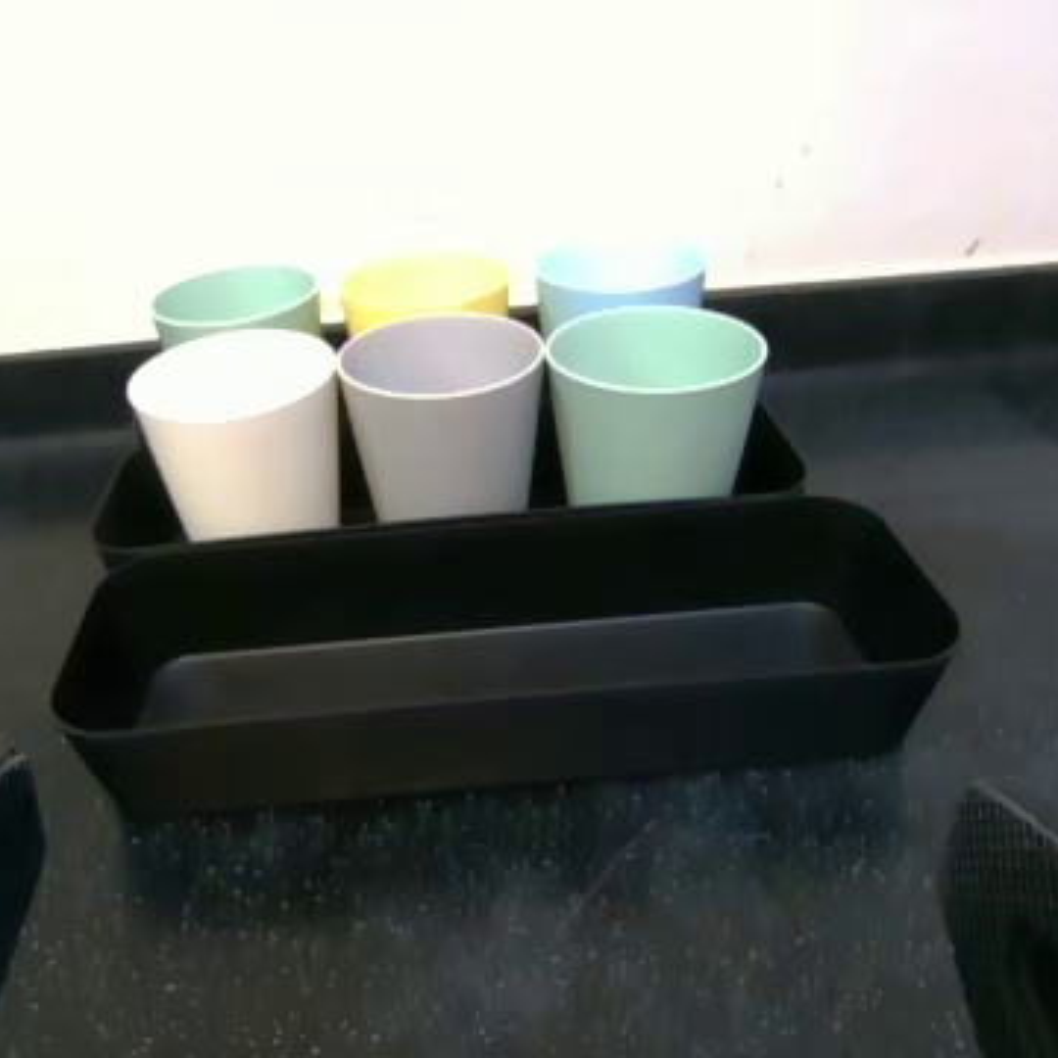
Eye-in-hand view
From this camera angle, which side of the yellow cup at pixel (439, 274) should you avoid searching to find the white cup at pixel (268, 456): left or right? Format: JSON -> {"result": "right"}
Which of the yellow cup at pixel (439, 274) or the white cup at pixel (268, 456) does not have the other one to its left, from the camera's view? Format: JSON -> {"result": "the white cup"}
